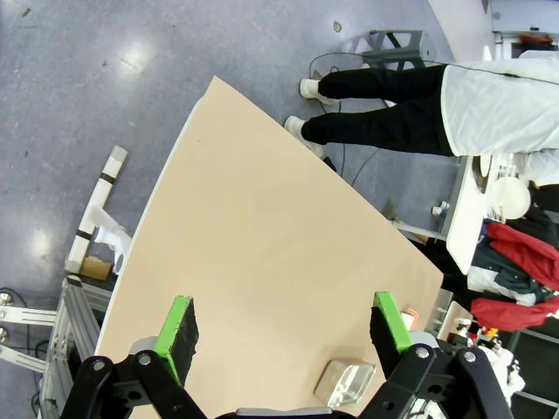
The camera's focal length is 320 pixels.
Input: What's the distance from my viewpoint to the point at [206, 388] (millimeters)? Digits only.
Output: 463
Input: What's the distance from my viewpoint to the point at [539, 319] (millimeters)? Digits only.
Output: 1388
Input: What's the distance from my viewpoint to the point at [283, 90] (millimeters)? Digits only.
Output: 1537
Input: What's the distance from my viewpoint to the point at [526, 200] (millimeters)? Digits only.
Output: 1346
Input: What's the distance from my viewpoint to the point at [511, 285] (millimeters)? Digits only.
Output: 1543
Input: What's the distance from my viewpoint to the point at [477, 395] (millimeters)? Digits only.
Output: 78
